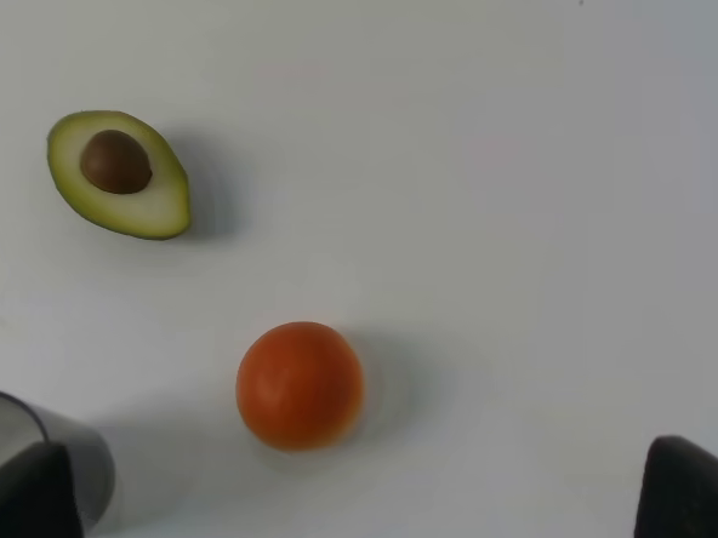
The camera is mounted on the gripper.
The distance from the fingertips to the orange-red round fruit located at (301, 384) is 24.2 cm.
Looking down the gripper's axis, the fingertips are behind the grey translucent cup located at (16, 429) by 18.8 cm.
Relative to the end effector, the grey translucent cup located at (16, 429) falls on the left.
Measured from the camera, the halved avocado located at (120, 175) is 41.0 cm away.
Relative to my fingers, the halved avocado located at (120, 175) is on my left.
